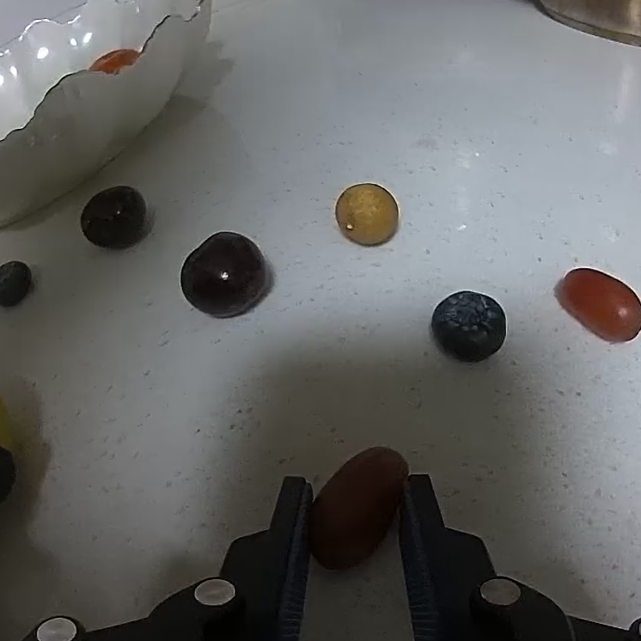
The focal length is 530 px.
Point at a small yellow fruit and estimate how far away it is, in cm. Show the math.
Pixel: (369, 213)
Endpoints: (335, 214), (398, 214)
Size in the image = 398 - 335 = 63 px
Physical size ~ 2.2 cm
Distance from the camera = focal length * physical size / size in the image = 530 * 2.2 / 63 = 18.5 cm
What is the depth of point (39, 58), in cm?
33.5
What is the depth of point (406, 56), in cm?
30.6
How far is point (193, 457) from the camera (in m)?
0.14
